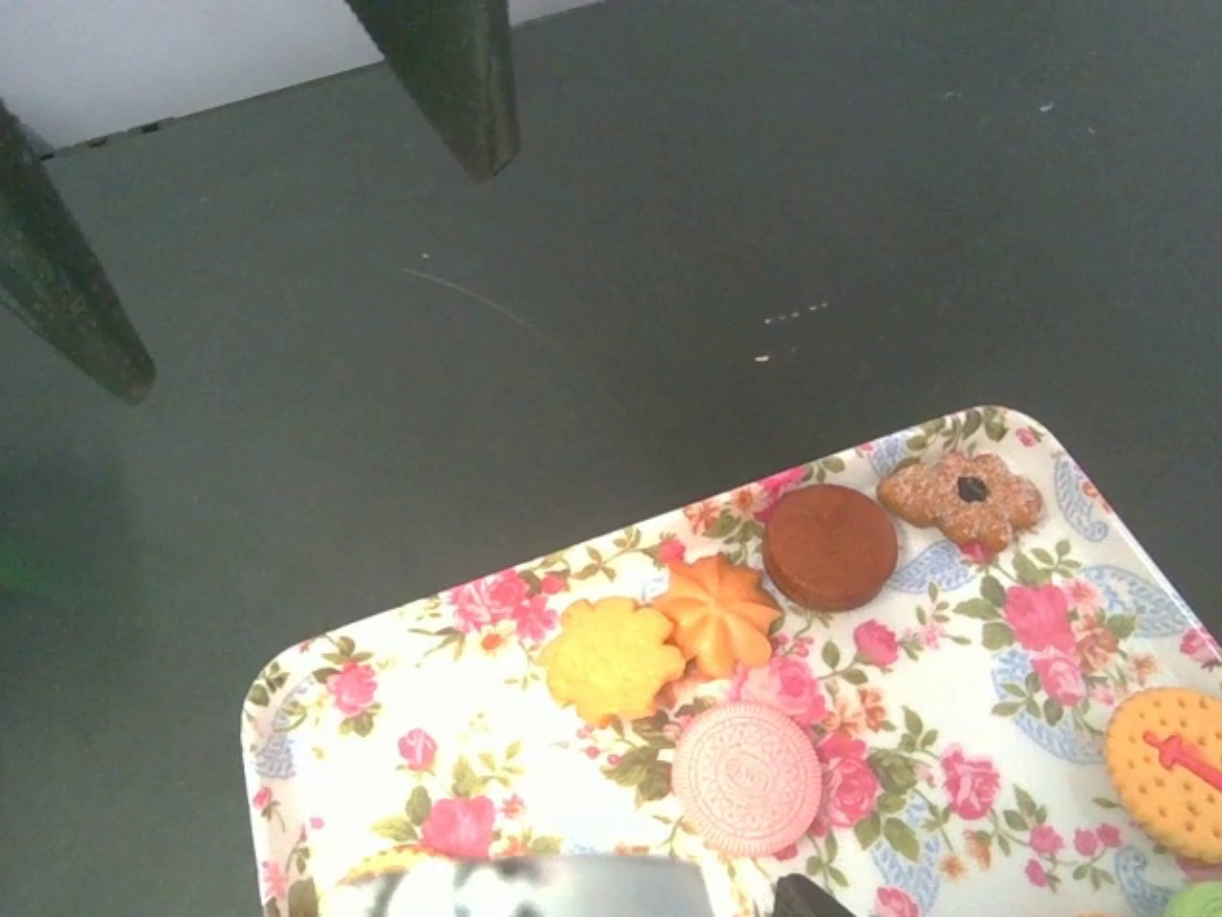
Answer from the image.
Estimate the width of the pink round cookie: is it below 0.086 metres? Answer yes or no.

yes

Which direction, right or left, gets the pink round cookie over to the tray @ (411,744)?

left

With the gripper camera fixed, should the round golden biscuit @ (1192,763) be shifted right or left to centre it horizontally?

left

